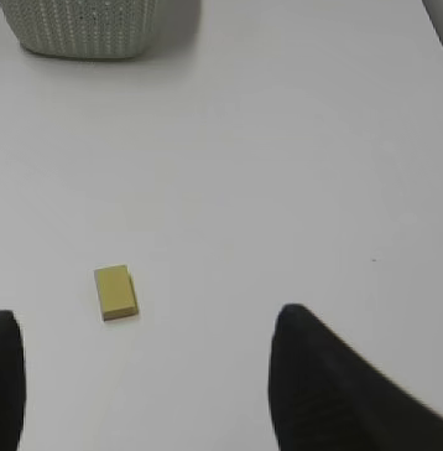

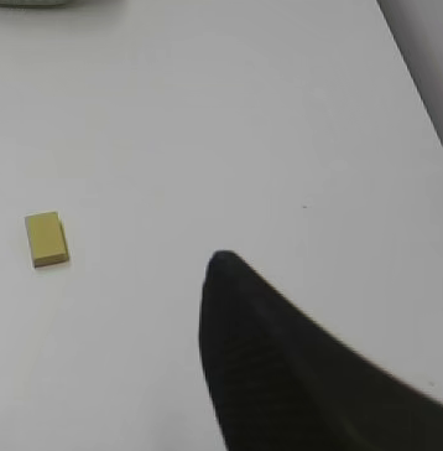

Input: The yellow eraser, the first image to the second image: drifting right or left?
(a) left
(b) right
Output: (a) left
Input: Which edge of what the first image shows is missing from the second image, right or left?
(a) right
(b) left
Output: (b) left
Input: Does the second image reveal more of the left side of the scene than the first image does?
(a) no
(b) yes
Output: (a) no
